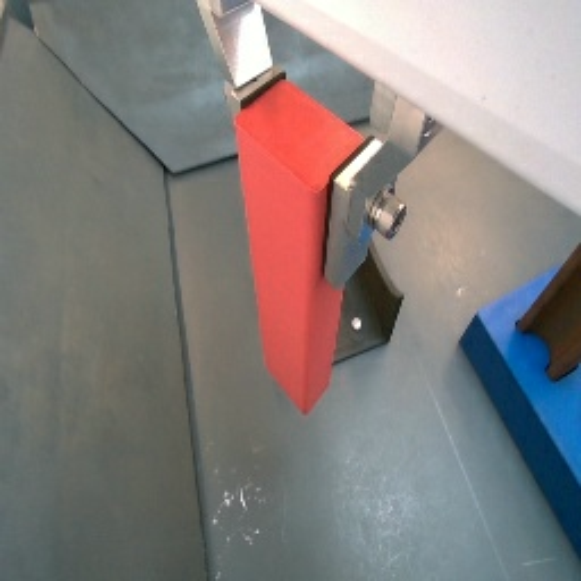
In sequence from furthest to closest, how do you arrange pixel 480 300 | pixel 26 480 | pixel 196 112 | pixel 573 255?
pixel 196 112 → pixel 480 300 → pixel 573 255 → pixel 26 480

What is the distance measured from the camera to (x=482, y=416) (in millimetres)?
354

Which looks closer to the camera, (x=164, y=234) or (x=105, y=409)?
(x=105, y=409)

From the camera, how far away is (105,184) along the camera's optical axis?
1.412 ft

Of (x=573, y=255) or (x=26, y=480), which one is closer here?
(x=26, y=480)

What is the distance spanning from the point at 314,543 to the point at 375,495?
6.6 cm

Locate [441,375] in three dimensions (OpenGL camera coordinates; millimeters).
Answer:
(167, -68, -374)

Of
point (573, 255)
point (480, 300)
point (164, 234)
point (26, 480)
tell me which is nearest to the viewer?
point (26, 480)

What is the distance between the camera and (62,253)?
1.146 feet

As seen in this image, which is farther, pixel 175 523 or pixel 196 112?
pixel 196 112

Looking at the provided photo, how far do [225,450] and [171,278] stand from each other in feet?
0.567

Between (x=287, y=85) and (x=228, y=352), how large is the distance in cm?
29.9

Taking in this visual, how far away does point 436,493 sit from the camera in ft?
1.077

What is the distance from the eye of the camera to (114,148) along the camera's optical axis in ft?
1.551

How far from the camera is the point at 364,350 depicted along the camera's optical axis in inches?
15.24

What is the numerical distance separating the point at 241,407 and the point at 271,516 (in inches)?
3.38

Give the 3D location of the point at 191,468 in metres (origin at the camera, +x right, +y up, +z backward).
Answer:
(-0.089, -0.129, -0.339)

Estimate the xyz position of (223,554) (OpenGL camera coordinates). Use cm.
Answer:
(-5.5, -18.0, -31.9)

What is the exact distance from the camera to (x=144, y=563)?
277 millimetres

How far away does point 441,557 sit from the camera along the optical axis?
308 millimetres

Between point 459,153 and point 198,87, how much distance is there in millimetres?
380

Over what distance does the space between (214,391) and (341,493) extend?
152 mm

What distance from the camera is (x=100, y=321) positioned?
34.5cm
